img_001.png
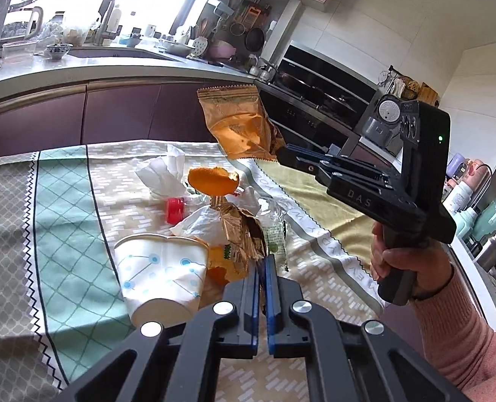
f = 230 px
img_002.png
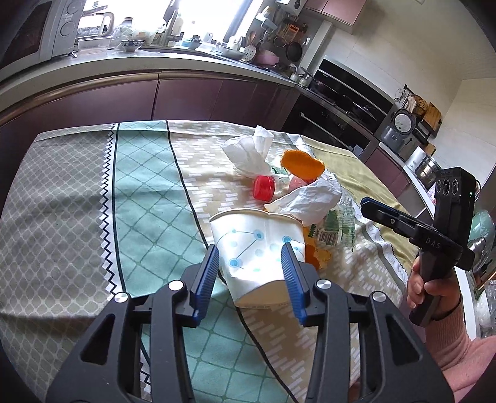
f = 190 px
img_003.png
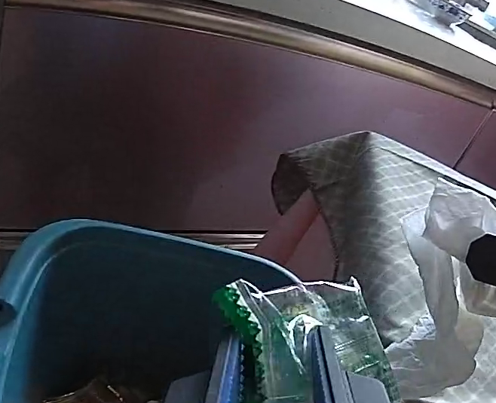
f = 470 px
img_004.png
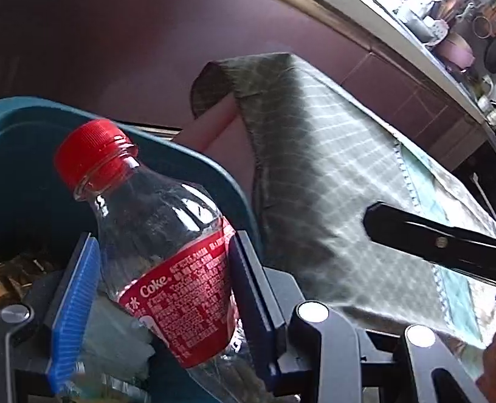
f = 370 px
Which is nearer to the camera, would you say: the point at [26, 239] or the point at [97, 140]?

The point at [97, 140]

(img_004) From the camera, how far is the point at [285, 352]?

7.9 cm

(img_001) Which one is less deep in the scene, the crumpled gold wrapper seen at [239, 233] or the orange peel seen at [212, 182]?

The crumpled gold wrapper

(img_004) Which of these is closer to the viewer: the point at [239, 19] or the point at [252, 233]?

The point at [252, 233]

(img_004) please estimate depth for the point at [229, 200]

27.1 cm

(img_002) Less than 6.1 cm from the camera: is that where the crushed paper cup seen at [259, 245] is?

No

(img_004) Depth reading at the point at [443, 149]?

168.8 cm

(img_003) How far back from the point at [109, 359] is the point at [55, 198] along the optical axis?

19.7 cm

